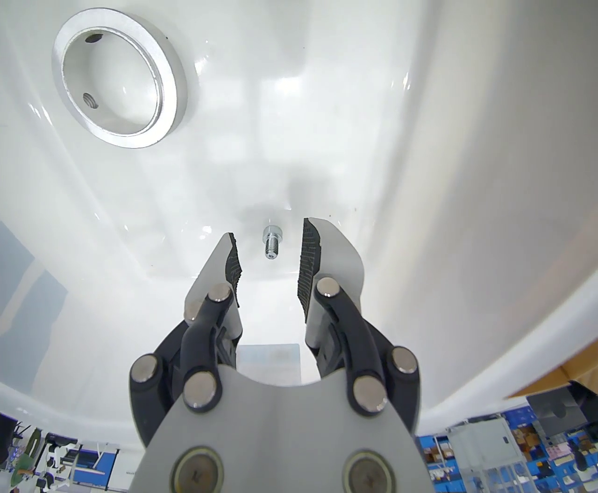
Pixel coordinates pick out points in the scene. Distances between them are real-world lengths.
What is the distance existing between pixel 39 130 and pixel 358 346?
0.567ft

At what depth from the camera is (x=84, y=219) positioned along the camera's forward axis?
0.14 m

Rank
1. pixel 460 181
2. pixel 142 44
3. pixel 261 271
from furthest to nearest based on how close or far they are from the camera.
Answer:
pixel 261 271
pixel 460 181
pixel 142 44

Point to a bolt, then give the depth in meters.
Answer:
(271,243), 0.137 meters

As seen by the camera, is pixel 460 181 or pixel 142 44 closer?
pixel 142 44

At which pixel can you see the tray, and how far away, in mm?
[373,116], 104 mm

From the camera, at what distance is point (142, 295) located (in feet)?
0.62

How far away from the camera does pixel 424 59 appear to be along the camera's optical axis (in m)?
0.09

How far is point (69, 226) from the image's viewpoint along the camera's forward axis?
142 millimetres

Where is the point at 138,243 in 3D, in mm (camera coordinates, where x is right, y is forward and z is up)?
(-101, 153, -3)

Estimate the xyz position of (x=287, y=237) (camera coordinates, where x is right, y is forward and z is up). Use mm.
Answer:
(-1, 151, 1)

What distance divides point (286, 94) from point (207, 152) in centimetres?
4.8

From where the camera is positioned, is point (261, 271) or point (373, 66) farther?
point (261, 271)

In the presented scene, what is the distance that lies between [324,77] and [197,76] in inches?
2.14

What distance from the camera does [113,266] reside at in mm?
167

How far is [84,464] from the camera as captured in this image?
3538mm

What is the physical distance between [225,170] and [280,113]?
4.1cm

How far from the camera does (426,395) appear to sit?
102mm

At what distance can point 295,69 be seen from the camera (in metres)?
0.09
